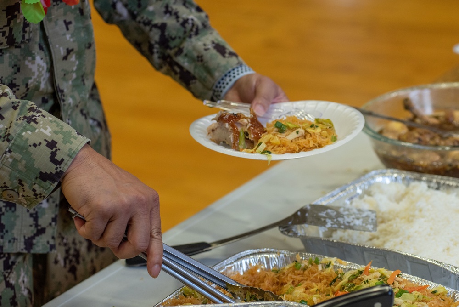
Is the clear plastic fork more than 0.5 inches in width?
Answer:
yes
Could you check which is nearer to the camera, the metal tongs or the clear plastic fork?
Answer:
the metal tongs
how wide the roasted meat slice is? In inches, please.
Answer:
roughly 1.8 inches
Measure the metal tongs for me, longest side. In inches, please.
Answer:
roughly 9.8 inches
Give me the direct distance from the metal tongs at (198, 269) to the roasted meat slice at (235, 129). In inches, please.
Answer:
roughly 8.5 inches
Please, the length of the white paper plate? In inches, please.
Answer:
roughly 8.7 inches
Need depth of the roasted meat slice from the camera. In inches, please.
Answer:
roughly 39.9 inches
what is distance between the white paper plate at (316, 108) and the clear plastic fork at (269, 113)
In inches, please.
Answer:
roughly 2.6 inches
